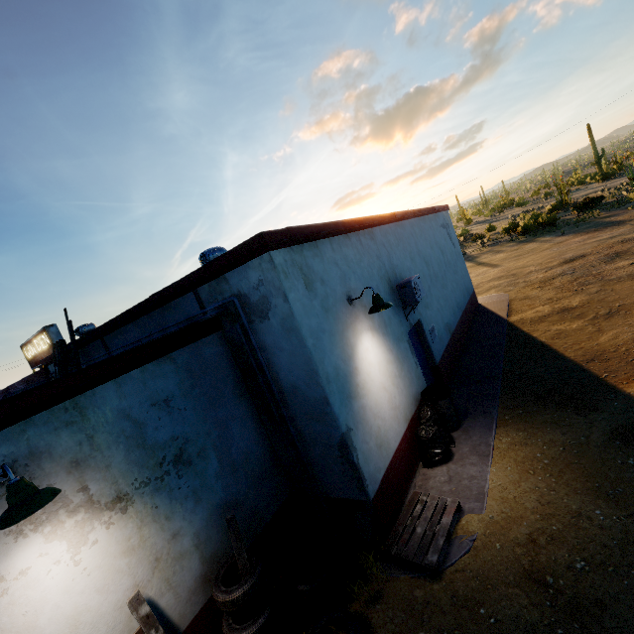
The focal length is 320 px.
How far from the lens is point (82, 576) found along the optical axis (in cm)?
331

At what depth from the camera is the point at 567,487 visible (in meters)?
4.73

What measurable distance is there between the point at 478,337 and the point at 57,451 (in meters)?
11.9

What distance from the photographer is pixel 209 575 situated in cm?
430

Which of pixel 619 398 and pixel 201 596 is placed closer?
pixel 201 596

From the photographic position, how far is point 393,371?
21.3ft

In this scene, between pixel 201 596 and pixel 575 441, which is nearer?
pixel 201 596

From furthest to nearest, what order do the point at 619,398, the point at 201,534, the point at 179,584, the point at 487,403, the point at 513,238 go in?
the point at 513,238
the point at 487,403
the point at 619,398
the point at 201,534
the point at 179,584

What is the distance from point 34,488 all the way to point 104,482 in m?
0.95

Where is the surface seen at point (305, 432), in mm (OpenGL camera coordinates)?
(-194, -1850, -5104)

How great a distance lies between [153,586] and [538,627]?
14.0 ft

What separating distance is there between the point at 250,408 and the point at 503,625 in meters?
4.15

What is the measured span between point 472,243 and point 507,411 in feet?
134

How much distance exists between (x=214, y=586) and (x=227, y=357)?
119 inches

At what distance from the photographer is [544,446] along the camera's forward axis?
5.62 m

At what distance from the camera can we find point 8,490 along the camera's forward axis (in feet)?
8.77

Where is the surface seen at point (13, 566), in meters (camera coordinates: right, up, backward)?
(-2.83, -2.32, -2.95)

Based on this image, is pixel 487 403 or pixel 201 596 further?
pixel 487 403

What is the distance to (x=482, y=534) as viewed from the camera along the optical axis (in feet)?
14.8

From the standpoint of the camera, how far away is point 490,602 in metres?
3.71

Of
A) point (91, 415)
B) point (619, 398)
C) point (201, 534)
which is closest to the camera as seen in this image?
point (91, 415)

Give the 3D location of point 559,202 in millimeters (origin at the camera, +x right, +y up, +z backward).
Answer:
(29645, 13980, -38947)

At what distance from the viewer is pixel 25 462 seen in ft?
10.4
